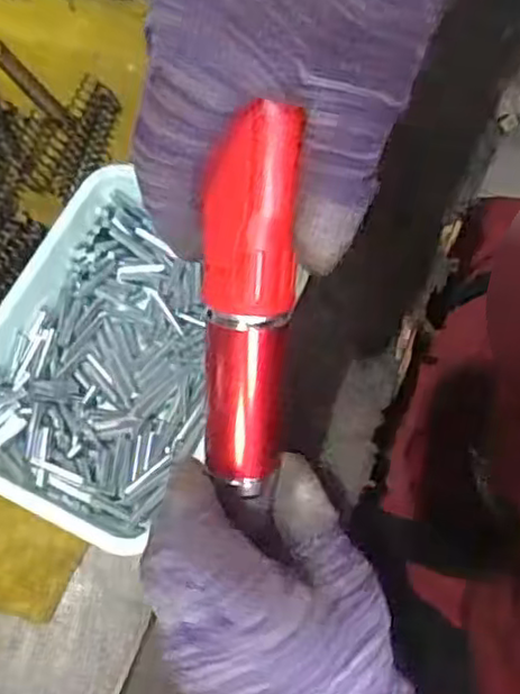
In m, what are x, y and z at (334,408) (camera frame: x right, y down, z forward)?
(0.039, 0.033, 0.374)

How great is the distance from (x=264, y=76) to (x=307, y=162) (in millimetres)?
29

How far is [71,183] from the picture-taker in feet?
1.400

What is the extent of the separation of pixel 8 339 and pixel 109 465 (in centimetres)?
8.3

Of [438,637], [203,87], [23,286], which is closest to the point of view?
[203,87]

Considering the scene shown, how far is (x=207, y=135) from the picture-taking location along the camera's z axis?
7.78 inches

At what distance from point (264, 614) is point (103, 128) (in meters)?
0.311

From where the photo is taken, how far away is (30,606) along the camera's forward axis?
1.089 feet

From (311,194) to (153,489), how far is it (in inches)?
6.98

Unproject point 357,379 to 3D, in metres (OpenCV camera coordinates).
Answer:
(0.052, 0.018, 0.378)

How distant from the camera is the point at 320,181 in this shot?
21.2cm

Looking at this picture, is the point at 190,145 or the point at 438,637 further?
the point at 438,637

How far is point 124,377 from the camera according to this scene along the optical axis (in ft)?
1.227

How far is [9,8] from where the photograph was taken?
0.465 meters

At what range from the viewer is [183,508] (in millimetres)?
258

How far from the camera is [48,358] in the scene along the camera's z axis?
373mm

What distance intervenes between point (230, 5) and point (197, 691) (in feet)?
0.773

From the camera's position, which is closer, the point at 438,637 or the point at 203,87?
the point at 203,87

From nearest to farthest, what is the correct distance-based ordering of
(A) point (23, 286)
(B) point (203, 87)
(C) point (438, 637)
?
(B) point (203, 87), (A) point (23, 286), (C) point (438, 637)

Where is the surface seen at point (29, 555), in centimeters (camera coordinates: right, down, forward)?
(-11.2, 10.2, 34.4)

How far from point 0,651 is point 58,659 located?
0.028 m

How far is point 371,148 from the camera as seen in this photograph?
8.24 inches

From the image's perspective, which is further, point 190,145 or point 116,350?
point 116,350
